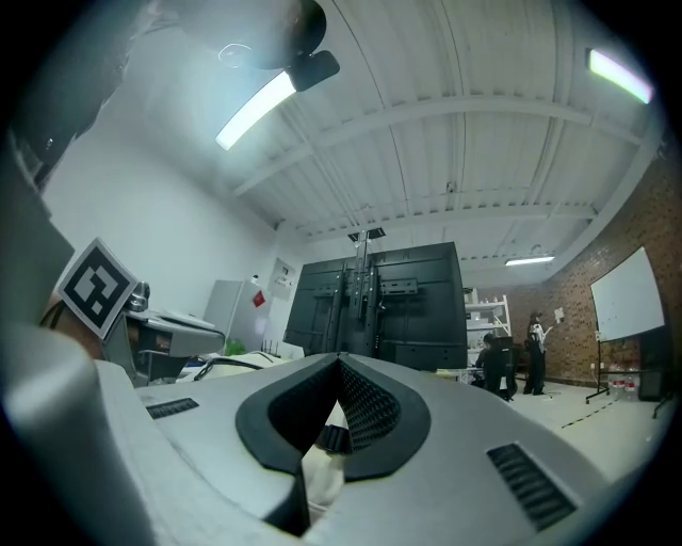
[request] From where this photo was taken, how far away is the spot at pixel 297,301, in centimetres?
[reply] 132.6 cm
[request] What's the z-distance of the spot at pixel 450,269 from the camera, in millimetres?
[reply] 819 mm
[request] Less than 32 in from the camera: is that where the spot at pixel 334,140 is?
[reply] no
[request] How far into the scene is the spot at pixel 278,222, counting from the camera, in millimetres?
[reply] 2854 mm
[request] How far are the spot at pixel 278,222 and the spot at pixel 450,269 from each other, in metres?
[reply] 2.875 m
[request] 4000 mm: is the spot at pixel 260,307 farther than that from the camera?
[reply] no
